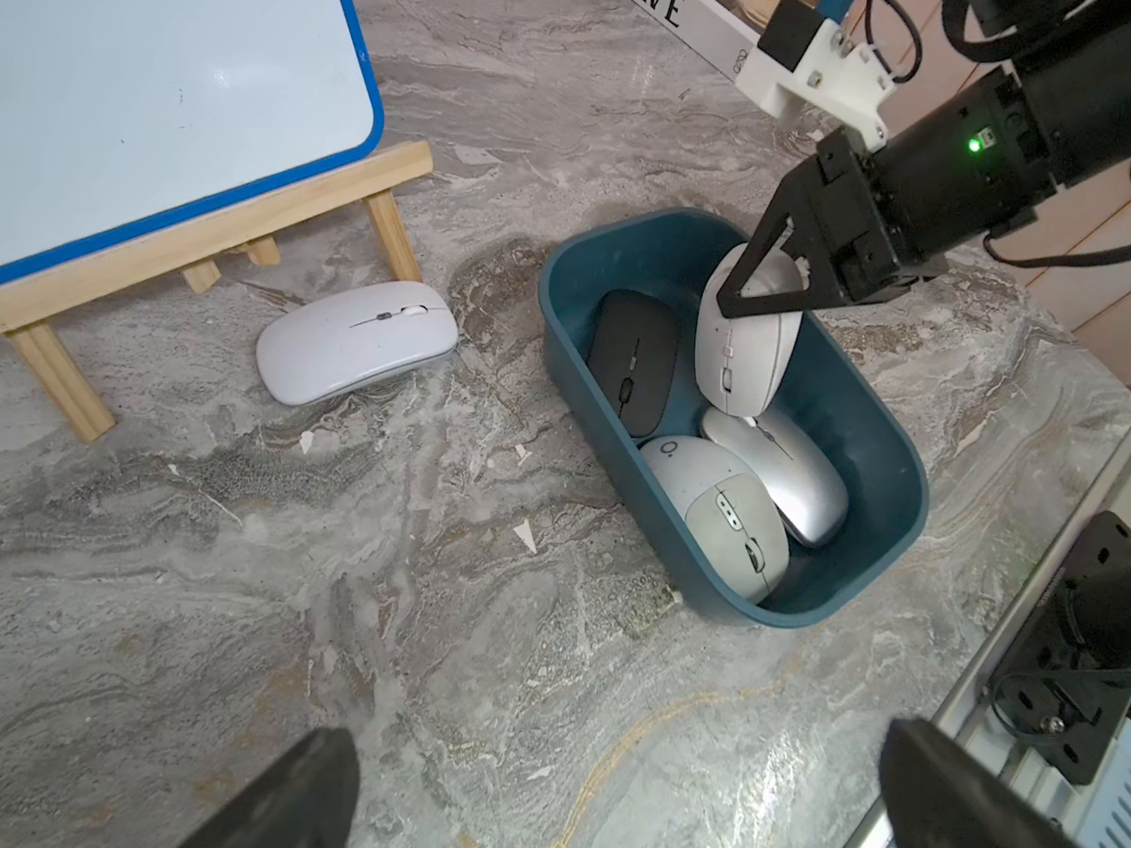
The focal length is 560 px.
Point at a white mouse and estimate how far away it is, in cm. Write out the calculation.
Location: (369, 332)
Edge pixels: (337, 294), (369, 382)
Apparent size = √((369 - 337)² + (382 - 294)²) = 94 px
Actual size ≈ 5.5 cm
Distance from the camera = focal length · actual size / apparent size = 560 · 5.5 / 94 = 32.8 cm
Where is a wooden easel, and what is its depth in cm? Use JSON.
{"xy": [14, 311], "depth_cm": 22.1}
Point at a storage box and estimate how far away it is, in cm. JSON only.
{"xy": [658, 255], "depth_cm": 39.0}
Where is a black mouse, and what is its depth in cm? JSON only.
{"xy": [636, 332], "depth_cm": 36.9}
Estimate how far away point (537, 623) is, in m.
0.296
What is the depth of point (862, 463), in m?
0.360
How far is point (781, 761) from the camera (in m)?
0.296
